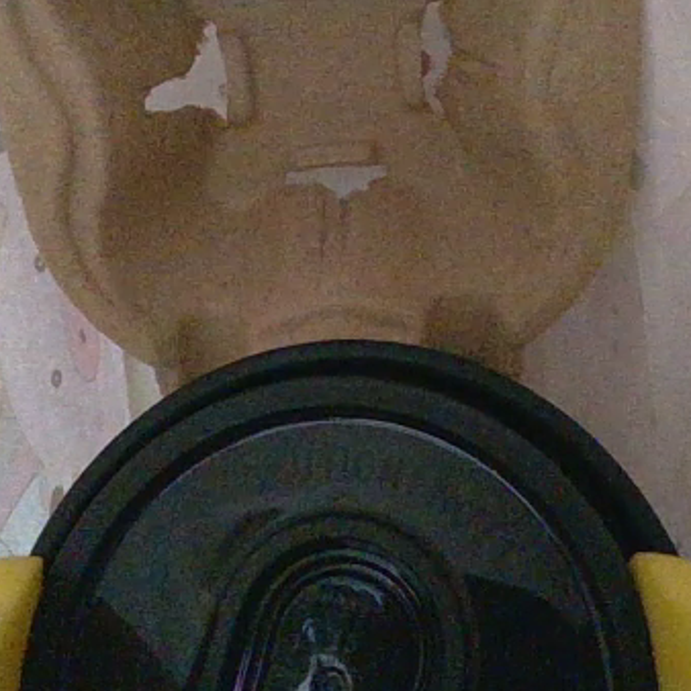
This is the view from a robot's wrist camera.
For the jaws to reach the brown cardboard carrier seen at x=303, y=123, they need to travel 0.7 cm left, 3.8 cm up and 7.6 cm forward.
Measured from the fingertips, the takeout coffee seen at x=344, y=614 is 1.0 cm away.
